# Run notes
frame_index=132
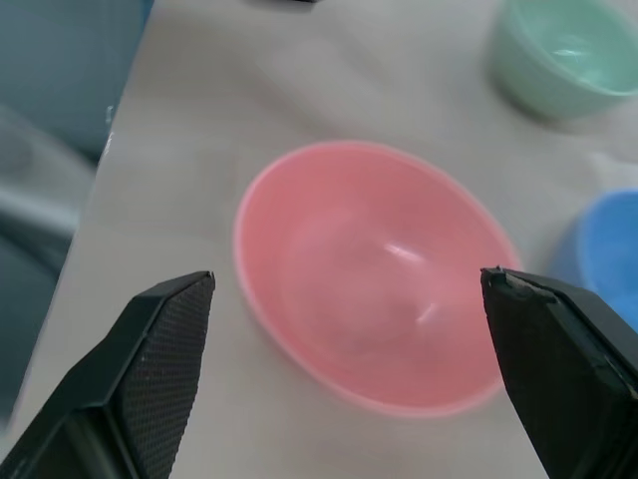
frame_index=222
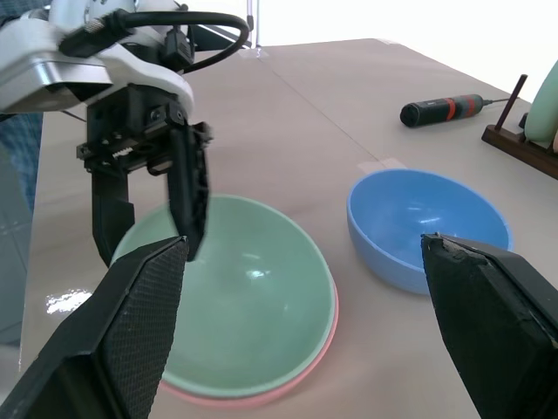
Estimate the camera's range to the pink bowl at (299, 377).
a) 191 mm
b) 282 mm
a) 191 mm
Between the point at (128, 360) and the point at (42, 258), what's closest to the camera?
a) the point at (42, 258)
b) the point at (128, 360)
b) the point at (128, 360)
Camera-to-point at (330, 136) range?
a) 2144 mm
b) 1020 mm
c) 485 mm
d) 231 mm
c) 485 mm
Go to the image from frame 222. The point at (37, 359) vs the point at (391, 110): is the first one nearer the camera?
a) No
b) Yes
b) Yes
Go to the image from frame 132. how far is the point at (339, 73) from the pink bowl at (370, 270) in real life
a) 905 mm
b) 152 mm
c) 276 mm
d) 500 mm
b) 152 mm
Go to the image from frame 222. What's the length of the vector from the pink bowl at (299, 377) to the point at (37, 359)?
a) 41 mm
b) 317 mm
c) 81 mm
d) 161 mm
d) 161 mm
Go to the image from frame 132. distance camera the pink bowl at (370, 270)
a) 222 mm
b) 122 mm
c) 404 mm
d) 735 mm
a) 222 mm
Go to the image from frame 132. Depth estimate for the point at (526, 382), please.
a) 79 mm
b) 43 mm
a) 79 mm
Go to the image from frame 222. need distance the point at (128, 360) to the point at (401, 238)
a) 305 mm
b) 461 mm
a) 305 mm
